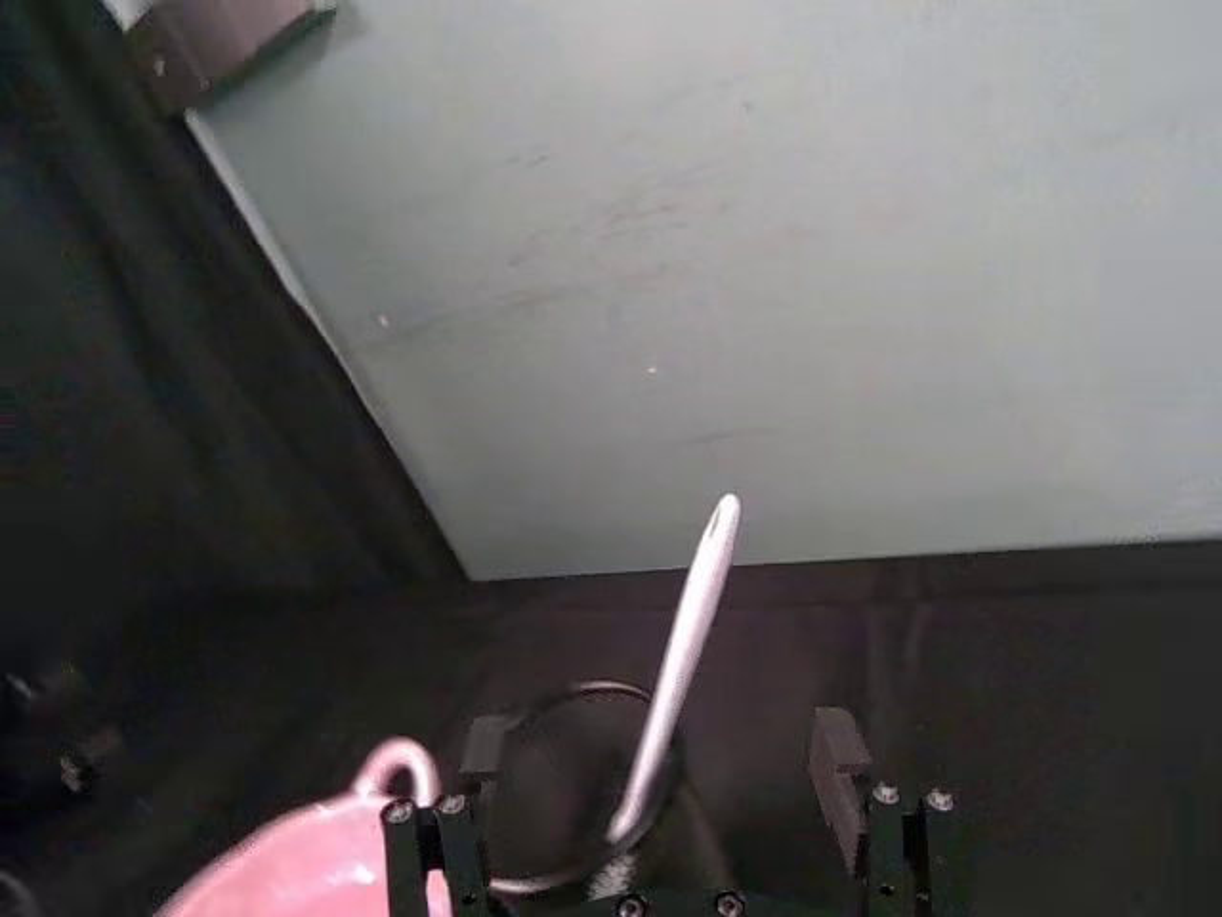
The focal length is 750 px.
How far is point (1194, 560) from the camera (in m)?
0.359
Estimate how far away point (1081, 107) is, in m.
0.536
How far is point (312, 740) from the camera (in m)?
0.519
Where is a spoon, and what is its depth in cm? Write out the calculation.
Position in the image: (678, 669)
Edges: (620, 849), (733, 493)
Size in pixels = √((733 − 620)² + (849 − 493)²) = 374 px
Actual size ≈ 12.2 cm
Depth = focal length × actual size ÷ size in pixels = 750 × 12.2 ÷ 374 = 24.5 cm
